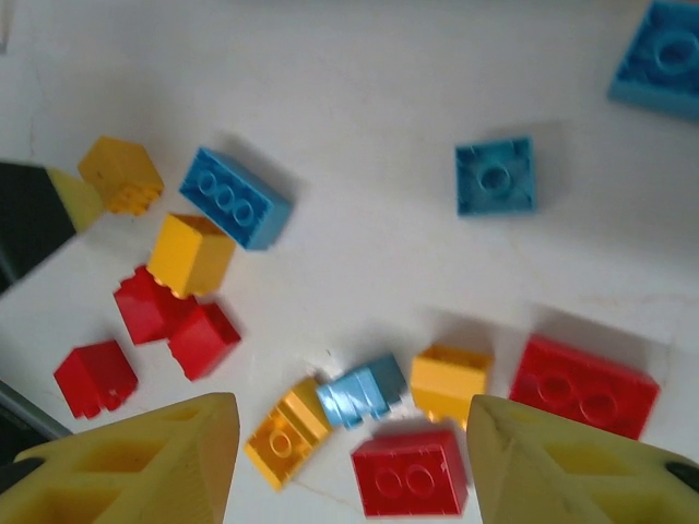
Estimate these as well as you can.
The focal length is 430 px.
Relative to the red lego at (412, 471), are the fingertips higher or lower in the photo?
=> Higher
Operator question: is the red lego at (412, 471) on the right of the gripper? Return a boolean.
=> True
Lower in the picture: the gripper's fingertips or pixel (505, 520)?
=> Pixel (505, 520)
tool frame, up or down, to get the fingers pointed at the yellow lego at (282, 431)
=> down
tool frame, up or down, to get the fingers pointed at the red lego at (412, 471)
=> down
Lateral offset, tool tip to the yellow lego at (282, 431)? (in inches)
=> left: 1.5
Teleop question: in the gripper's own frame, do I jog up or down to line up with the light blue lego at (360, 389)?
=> down
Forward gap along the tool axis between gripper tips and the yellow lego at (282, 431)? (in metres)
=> 0.094
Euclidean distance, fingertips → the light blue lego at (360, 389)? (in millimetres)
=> 107
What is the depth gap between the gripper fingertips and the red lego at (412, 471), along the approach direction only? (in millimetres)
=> 65
